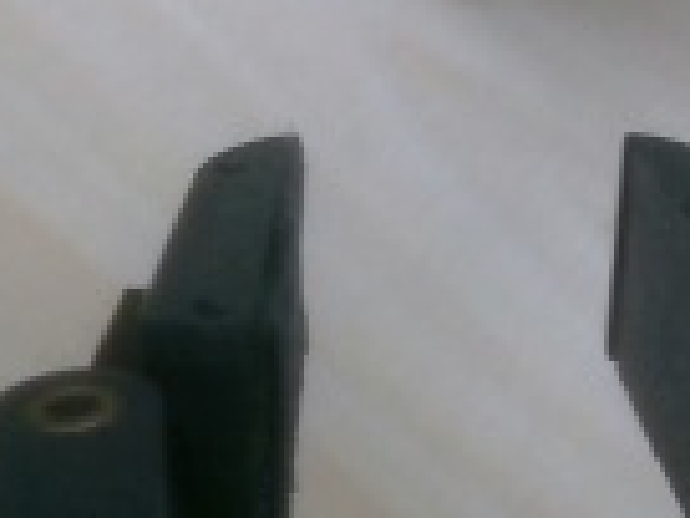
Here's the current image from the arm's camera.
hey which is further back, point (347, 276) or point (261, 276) Point (347, 276).
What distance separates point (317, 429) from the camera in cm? 19.7 cm.
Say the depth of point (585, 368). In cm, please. 19.8 cm.
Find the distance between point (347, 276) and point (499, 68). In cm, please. 4.9 cm.
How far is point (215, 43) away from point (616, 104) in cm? 7.6 cm.
